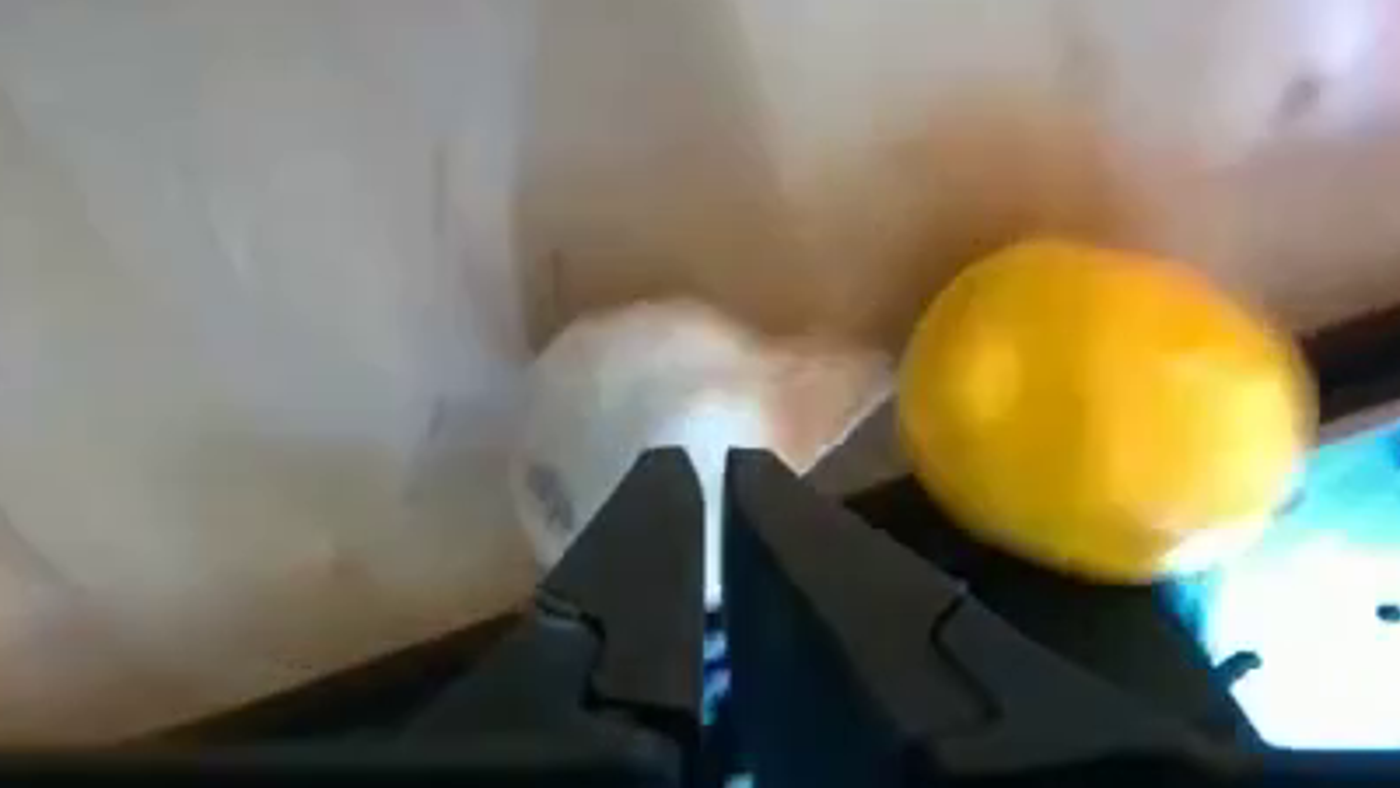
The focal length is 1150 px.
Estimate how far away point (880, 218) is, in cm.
17.5
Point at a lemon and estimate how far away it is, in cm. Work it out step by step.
Location: (1107, 404)
Edges: (906, 346), (1301, 477)
Apparent span = sqrt((1301 - 906)**2 + (477 - 346)**2) = 416 px
Physical span ~ 6.0 cm
Depth = focal length * physical span / apparent span = 1150 * 6.0 / 416 = 16.6 cm
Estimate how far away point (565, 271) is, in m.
0.173
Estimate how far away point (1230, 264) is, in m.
0.191
